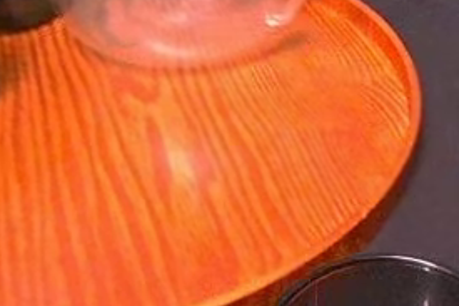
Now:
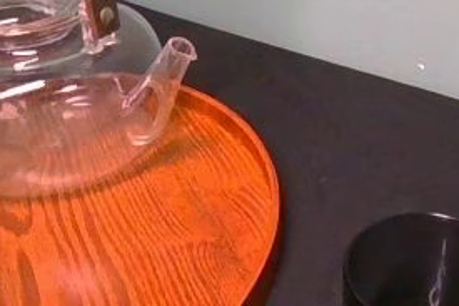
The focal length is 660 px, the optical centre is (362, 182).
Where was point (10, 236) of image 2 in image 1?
[138, 103]
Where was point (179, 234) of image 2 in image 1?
[310, 120]
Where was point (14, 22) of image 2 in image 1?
out of view
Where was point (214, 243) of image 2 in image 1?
[348, 132]
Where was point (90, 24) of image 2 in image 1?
out of view
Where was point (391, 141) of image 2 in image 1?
out of view
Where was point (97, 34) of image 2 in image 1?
out of view
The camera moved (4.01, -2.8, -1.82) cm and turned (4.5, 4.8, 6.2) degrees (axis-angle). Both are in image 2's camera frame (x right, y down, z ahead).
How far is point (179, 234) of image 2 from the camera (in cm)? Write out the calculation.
Match in image 1: (310, 120)
Lens distortion: small
With the camera's turn undone = (310, 120) rotated by (-4.5, -4.8, -6.2) degrees = (251, 181)
Disparity in x = 251 - 179 = 72 px
Pixels from centre = 251 - 362 = -111 px
Depth = (focal length · move right - pixels from centre · move ahead) / disparity = (660 · 4.01 - (-111) · (-1.82)) / 72 = (2646.6 - 202.02) / 72 = 2444.58 / 72 = 34.0 cm
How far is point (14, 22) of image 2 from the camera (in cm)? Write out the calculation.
Match in image 1: out of view, so can't triangulate
Depth by eye ≈ 33.2 cm
